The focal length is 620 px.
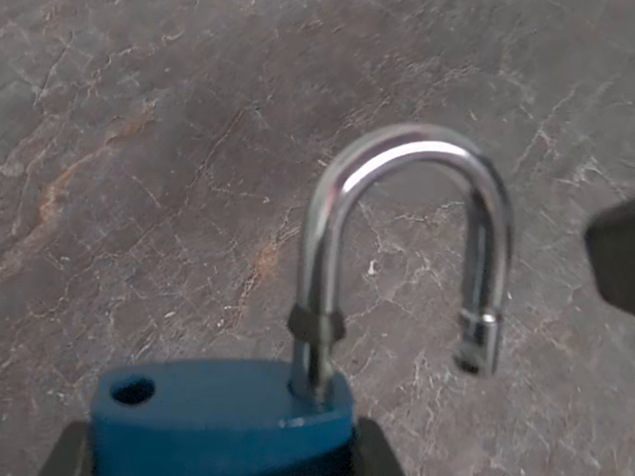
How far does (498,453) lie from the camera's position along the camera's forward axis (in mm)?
317

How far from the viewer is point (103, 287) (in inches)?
11.38

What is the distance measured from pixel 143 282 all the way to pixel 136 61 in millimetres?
127

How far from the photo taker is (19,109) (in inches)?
12.14

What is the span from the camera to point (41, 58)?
324 mm

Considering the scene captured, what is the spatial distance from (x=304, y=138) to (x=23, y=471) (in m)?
0.207

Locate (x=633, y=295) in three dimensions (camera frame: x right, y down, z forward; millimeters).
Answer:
(54, 8, 124)

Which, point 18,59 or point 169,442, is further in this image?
point 18,59

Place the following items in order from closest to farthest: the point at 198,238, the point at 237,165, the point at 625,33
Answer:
the point at 198,238
the point at 237,165
the point at 625,33

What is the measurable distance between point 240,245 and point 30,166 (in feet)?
0.380

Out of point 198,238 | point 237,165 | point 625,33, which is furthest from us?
point 625,33

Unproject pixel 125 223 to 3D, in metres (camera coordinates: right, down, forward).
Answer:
(-0.098, -0.007, 0.304)

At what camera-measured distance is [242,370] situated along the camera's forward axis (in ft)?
0.323

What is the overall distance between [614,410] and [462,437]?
0.264ft

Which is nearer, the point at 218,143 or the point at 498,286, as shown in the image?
the point at 498,286

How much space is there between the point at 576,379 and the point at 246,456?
0.289 m

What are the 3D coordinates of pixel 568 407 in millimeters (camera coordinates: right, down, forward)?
(114, 70, 336)

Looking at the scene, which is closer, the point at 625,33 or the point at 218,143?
the point at 218,143

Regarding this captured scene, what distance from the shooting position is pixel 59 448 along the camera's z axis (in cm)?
8.7

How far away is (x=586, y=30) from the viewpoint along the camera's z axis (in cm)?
45.5

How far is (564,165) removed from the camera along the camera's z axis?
39.8 cm

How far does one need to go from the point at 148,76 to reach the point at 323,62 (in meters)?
0.110

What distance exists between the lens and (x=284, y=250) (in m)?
0.324
